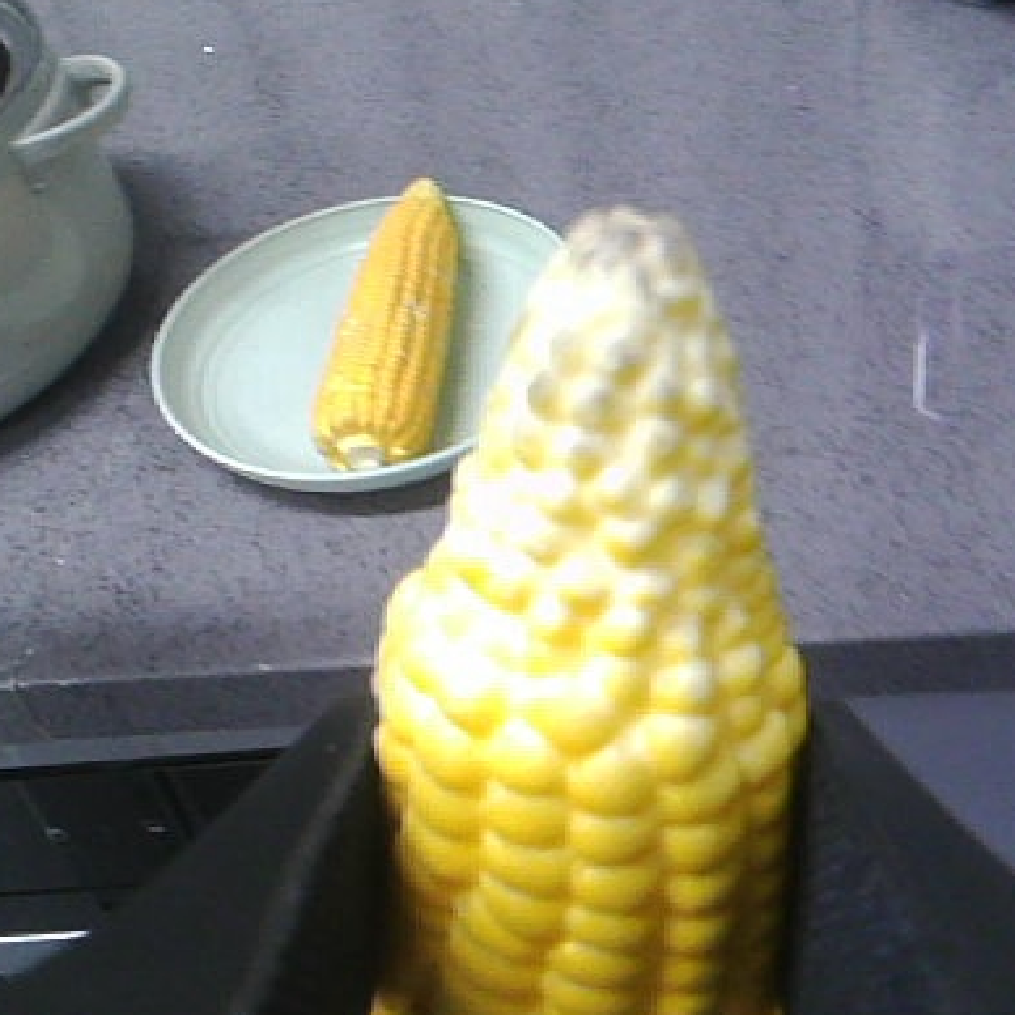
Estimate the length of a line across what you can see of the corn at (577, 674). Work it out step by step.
Actual size ~ 3.6 cm
Edge pixels: (378, 671), (802, 679)
Size in pixels = sqrt((802 - 378)**2 + (679 - 671)**2) = 424 px
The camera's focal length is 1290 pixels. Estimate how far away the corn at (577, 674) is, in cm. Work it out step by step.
Distance = focal length * actual size / size in pixels = 1290 * 3.6 / 424 = 11.0 cm
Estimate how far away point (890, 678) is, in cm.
48.3
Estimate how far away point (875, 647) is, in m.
0.469
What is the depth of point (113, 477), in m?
0.564
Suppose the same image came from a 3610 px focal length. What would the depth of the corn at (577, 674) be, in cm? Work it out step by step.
Distance = focal length * actual size / size in pixels = 3610 * 3.6 / 424 = 30.7 cm
